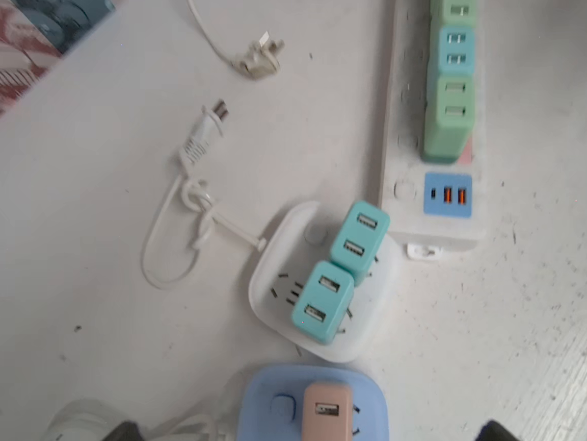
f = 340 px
Q: To pick up the blue socket block at (326, 294), how wide is it across? (in inches)
A: 1.1 inches
Q: Camera distance of the blue socket block at (326, 294)? (in inches)
A: 7.9 inches
Q: How big is the blue socket block at (326, 294) along its longest side? (in inches)
A: 1.6 inches
Q: Taking depth into account, what's the distance between the power strip at (425, 230) and the blue socket block at (326, 294)? (in inches)
A: 3.8 inches
